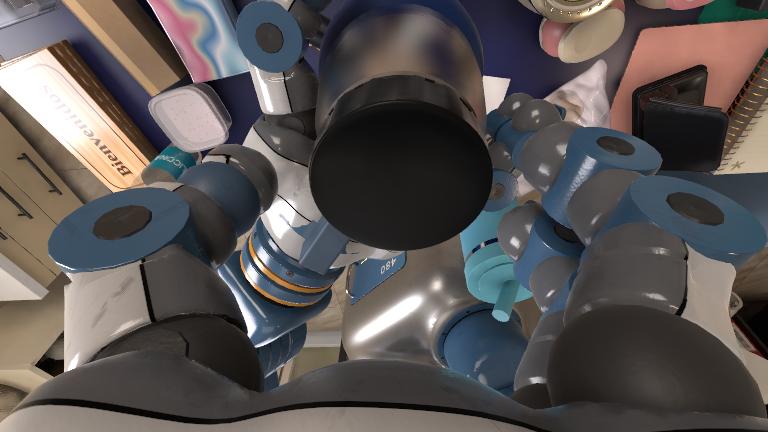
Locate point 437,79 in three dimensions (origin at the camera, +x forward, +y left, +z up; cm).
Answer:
(10.9, -1.7, 4.4)

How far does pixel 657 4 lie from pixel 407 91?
40.0 centimetres

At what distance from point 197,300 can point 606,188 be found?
8.9cm

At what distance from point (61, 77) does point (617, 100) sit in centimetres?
69.0

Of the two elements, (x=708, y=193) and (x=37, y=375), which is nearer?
(x=708, y=193)

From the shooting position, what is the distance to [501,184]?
165 millimetres

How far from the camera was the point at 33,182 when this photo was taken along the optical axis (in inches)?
53.30

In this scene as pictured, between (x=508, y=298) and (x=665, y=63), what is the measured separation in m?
0.342

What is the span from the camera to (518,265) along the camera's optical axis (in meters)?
0.116

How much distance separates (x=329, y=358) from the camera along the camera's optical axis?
7.154ft

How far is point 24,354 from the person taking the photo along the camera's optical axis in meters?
1.326

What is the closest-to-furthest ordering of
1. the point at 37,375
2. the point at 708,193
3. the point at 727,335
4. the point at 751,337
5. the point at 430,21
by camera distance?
the point at 727,335 < the point at 708,193 < the point at 430,21 < the point at 37,375 < the point at 751,337

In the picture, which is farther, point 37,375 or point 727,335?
point 37,375

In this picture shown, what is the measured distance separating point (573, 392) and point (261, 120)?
0.157 metres

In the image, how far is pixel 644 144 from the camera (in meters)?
0.087

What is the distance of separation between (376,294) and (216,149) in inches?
23.00

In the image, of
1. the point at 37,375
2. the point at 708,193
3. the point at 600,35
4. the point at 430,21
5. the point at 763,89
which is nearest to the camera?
the point at 708,193

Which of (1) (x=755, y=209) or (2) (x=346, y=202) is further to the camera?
(1) (x=755, y=209)

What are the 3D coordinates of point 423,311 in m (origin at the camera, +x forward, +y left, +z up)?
(0.571, -0.067, -0.162)

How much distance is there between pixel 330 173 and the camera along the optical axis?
107mm

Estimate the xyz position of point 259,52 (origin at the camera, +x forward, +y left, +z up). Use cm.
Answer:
(13.8, 5.1, 6.7)

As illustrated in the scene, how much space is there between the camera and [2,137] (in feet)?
4.134

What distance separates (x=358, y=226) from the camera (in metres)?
0.122
